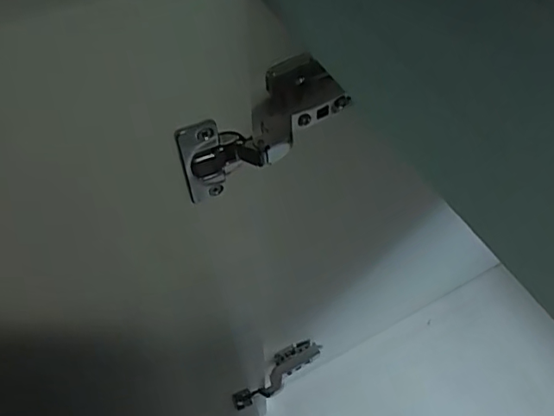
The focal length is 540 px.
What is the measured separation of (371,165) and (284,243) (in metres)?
0.091

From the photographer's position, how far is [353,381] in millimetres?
786

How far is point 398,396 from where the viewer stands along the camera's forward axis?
77.4 cm

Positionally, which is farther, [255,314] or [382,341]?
[382,341]

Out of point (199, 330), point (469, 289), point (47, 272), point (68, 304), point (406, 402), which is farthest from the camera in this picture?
point (469, 289)

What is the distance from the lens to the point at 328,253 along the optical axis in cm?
44.9

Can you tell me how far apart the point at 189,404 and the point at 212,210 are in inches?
12.25

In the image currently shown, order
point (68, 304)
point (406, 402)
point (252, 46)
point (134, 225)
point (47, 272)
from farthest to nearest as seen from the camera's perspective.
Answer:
point (406, 402), point (68, 304), point (47, 272), point (134, 225), point (252, 46)

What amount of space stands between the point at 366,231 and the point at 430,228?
42.8cm

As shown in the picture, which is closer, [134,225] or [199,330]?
[134,225]

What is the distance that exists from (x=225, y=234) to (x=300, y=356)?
1.194 ft

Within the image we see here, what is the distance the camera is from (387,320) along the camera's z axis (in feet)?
2.784

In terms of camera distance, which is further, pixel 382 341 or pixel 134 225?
pixel 382 341

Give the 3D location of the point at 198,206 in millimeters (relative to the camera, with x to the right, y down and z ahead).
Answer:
(-48, -1, 328)

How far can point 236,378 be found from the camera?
58.4 centimetres

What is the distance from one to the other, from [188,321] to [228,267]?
0.233 feet

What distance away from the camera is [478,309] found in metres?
0.847

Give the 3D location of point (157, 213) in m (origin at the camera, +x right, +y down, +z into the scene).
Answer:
(-0.069, 0.003, 0.313)

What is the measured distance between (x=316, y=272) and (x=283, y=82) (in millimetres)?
199

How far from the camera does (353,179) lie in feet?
1.246

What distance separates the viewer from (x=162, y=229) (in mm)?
334

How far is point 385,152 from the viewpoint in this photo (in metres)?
0.370

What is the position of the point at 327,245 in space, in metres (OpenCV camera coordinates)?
(0.041, 0.030, 0.437)
